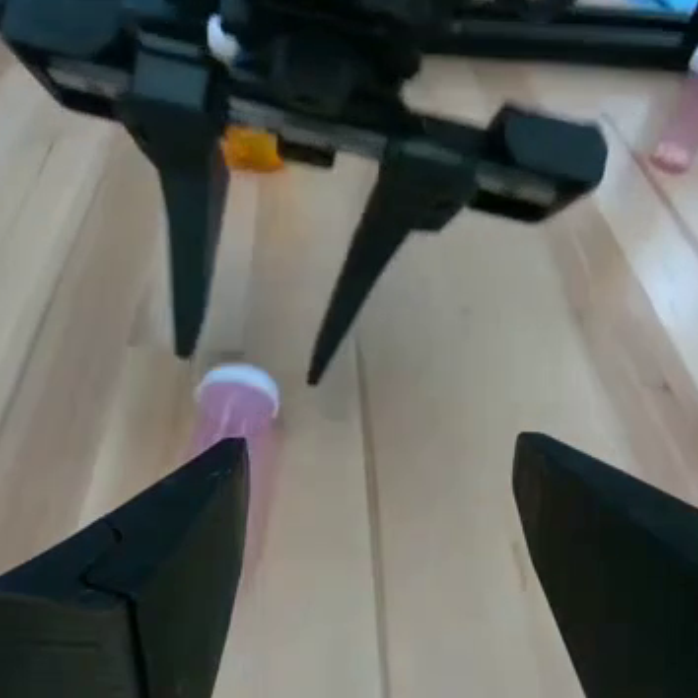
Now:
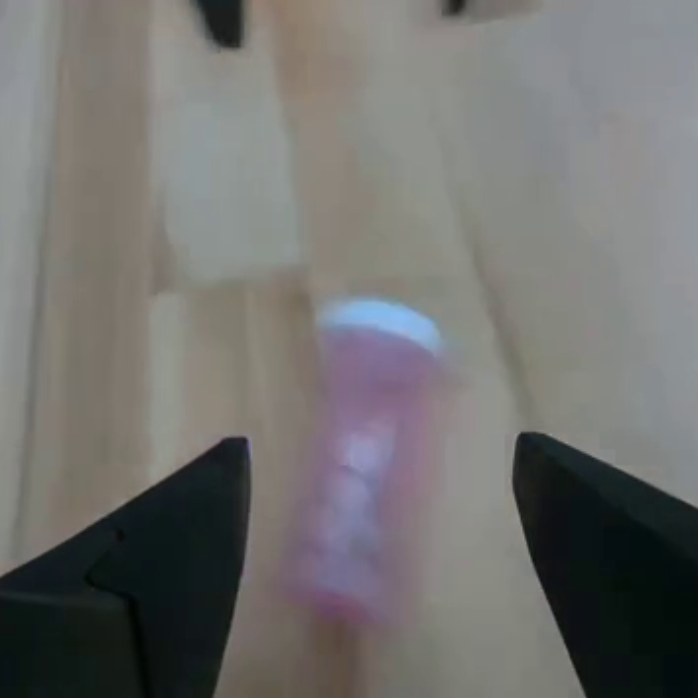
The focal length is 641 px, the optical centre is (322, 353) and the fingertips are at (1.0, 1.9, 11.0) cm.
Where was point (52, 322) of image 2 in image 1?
[47, 344]
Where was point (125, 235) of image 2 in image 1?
[118, 302]
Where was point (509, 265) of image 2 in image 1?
[374, 368]
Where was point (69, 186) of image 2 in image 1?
[85, 260]
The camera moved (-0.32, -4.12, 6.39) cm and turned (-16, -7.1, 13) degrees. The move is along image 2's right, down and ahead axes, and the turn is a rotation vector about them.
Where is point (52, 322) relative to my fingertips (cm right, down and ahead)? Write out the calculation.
Match in image 1: (47, 344)
Lens distortion: small
Without the rotation = (47, 344) rotated by (16, 7.1, -13) degrees = (115, 219)
Parallax in y = 219 - 322 = -103 px
Pixels from centre = 219 - 353 = -134 px
Depth = (focal length * move down - pixels from centre * move ahead) / parallax = (641 * (-4.12) - (-134) * 6.39) / (-103) = (-2640.92 - (-856.26)) / (-103) = -1784.66 / (-103) = 17.3 cm
Right of the camera = (x - centre x) * depth / focal length = (52 - 322) * 17.3 / 641 = -7.3 cm
Down from the camera = (y - centre y) * depth / focal length = (322 - 353) * 17.3 / 641 = -0.8 cm
From the fingertips = (right, down, depth) - fingertips = (-7.3, -0.8, 17.3) - (1.0, 1.9, 11.0) = (-8.3, -2.7, 6.3) cm
Would closing now pinch that exact spot? no
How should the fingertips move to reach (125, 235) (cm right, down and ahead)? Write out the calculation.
Match in image 1: (118, 302)
Lens distortion: small
Without the rotation = (118, 302) rotated by (16, 7.1, -13) degrees = (167, 160)
Parallax in y = 160 - 235 = -75 px
Pixels from centre = 160 - 353 = -193 px
Depth = (focal length * move down - pixels from centre * move ahead) / parallax = (641 * (-4.12) - (-193) * 6.39) / (-75) = (-2640.92 - (-1233.27)) / (-75) = -1407.65 / (-75) = 18.8 cm
Right of the camera = (x - centre x) * depth / focal length = (125 - 322) * 18.8 / 641 = -5.8 cm
Down from the camera = (y - centre y) * depth / focal length = (235 - 353) * 18.8 / 641 = -3.5 cm
From the fingertips = (right, down, depth) - fingertips = (-5.8, -3.5, 18.8) - (1.0, 1.9, 11.0) = (-6.8, -5.4, 7.8) cm
Would closing now pinch that exact spot? no
